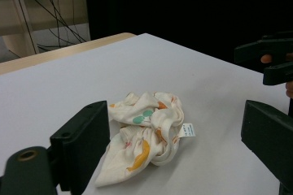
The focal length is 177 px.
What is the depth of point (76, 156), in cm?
6.7
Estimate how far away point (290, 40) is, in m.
0.26
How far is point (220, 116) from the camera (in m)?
0.34
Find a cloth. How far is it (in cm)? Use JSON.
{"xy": [146, 134], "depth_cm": 22.6}
